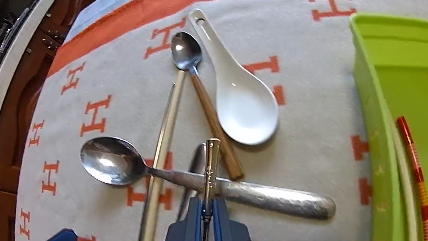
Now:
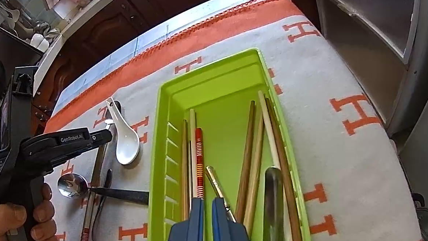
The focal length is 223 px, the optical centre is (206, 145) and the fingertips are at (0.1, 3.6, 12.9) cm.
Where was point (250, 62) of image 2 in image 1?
out of view
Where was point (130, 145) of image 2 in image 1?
[250, 105]
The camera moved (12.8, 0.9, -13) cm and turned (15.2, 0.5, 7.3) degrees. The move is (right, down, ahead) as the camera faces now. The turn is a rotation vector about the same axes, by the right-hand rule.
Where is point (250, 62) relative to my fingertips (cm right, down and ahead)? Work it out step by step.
Same point in image 1: out of view, so can't triangulate
Estimated depth ≈ 21.9 cm
Right of the camera ≈ 4.6 cm
Down from the camera ≈ -8.7 cm
Offset = (right, down, depth) − fingertips = (4.6, -8.7, 21.9) − (0.1, 3.6, 12.9) = (4.5, -12.3, 9.0) cm
If I closed now, would that point be between the fingertips? no
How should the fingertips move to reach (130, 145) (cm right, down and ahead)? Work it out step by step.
Same point in image 1: (250, 105)
Lens distortion: small
Corrected for the turn = (250, 105) rotated by (-15.2, -0.5, -7.3) degrees = (246, 159)
Shift in x = 246 − 130 = 116 px
Pixels from centre = 246 − 206 = 40 px
Depth = (focal length × move right − pixels from centre × move ahead) ÷ shift = (223 × 12.8 − 40 × (-13)) ÷ 116 = (2854.4 − (-520)) ÷ 116 = 3374.4 ÷ 116 = 29.1 cm
Right of the camera ≈ -10.3 cm
Down from the camera ≈ 0.0 cm
Offset = (right, down, depth) − fingertips = (-10.3, 0.0, 29.1) − (0.1, 3.6, 12.9) = (-10.4, -3.6, 16.2) cm
If I closed now, would that point be between the fingertips? no
